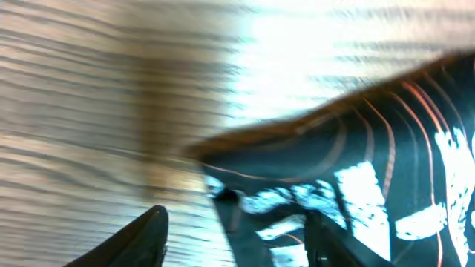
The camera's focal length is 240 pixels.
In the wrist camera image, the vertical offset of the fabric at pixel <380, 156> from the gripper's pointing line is 1.3 cm up.
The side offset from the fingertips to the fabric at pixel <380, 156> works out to 6.9 cm to the right.
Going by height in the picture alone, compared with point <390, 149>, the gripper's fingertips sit lower.
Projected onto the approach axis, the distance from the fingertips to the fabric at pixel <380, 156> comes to 2.7 cm.
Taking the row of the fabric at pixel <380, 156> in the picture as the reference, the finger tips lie below it.
